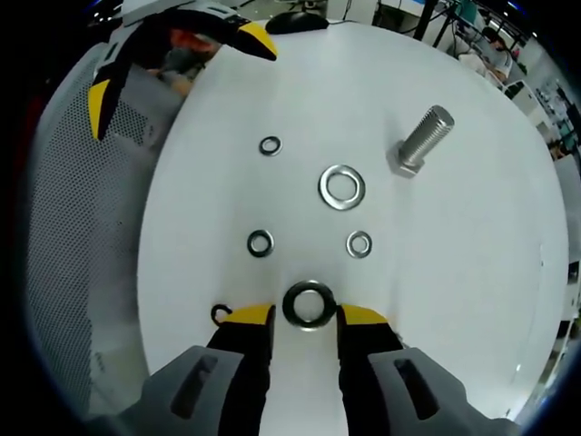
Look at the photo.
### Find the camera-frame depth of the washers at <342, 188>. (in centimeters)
Around 14.0 cm.

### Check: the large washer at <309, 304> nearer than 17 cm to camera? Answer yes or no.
Yes.

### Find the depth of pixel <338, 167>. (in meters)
Around 0.144 m.

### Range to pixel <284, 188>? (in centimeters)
Around 14.1 cm.

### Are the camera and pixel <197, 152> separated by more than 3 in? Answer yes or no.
Yes.

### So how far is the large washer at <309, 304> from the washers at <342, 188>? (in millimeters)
Around 87 mm.

